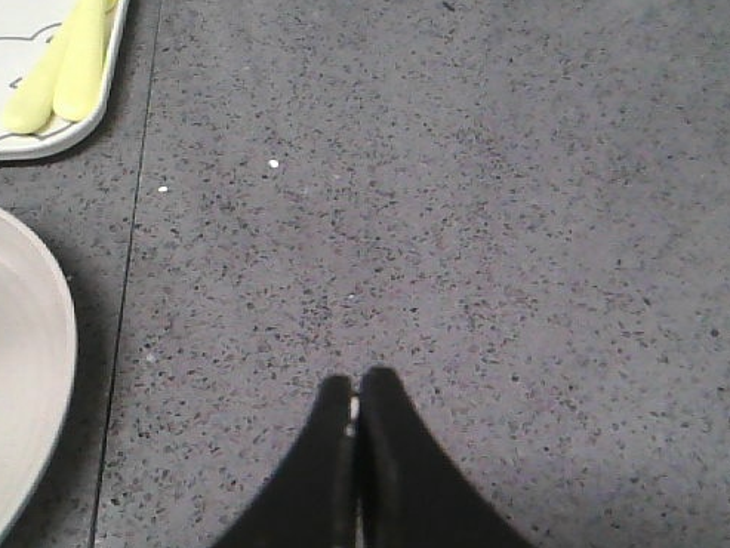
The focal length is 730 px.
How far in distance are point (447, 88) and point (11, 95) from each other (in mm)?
229

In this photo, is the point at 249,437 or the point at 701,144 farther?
the point at 701,144

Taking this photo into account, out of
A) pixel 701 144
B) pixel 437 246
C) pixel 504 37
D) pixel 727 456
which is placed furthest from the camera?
pixel 504 37

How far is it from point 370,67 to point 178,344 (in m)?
0.189

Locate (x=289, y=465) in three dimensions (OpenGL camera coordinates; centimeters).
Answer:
(-0.9, -2.2, -8.7)

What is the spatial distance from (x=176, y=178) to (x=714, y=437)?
0.829 ft

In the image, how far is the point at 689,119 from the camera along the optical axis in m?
0.369

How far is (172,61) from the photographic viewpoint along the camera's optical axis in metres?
0.397

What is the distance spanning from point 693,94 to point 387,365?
0.226m

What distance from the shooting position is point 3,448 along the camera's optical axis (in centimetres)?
26.9

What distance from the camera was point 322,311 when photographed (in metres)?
0.305

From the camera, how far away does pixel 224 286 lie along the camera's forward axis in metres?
0.312

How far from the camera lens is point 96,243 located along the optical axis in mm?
326

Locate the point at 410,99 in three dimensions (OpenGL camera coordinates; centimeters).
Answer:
(2.4, 9.1, -37.9)

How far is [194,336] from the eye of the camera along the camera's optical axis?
0.299m

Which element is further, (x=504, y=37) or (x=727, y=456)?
(x=504, y=37)

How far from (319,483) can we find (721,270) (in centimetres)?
28.3

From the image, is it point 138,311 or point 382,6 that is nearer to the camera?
point 138,311

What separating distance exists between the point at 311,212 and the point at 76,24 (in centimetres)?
18.3

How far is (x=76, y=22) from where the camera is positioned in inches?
15.57

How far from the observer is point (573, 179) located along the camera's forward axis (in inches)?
13.60

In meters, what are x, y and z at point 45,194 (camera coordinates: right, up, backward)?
(-0.151, 0.037, -0.342)

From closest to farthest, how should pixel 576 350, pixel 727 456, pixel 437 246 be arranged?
pixel 727 456
pixel 576 350
pixel 437 246
